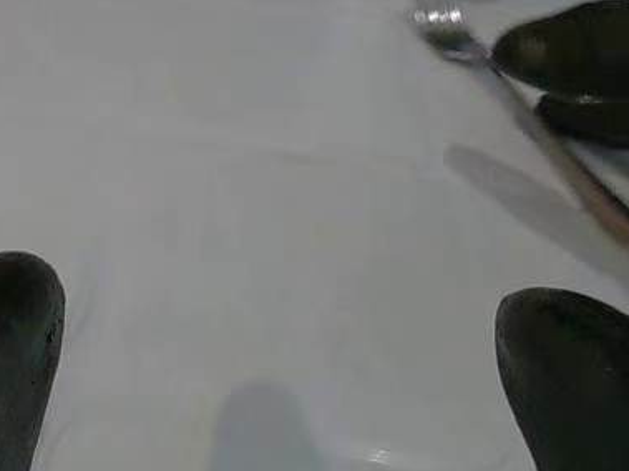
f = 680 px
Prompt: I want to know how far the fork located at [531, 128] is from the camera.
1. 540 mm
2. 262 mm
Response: 2.

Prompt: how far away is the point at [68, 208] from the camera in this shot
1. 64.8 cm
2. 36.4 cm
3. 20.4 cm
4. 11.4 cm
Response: 3.

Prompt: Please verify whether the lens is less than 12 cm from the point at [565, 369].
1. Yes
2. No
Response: 1.

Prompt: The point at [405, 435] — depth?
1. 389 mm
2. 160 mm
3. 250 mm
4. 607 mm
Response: 2.

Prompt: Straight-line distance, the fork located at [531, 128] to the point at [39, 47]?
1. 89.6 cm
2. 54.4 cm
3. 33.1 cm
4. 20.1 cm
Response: 4.

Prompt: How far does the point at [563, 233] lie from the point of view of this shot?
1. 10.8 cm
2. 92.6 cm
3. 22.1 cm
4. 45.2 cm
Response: 3.

